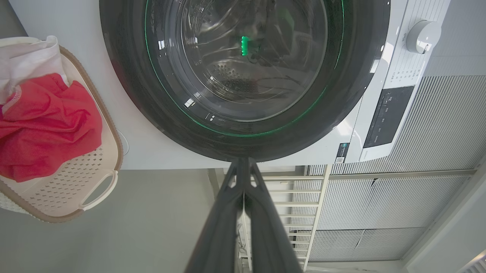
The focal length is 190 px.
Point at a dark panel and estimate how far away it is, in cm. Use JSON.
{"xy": [387, 115], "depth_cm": 43.7}
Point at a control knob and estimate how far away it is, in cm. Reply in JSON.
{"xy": [422, 35], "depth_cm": 32.8}
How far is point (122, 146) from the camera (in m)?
0.462
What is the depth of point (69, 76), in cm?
35.5
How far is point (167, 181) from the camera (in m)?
0.974
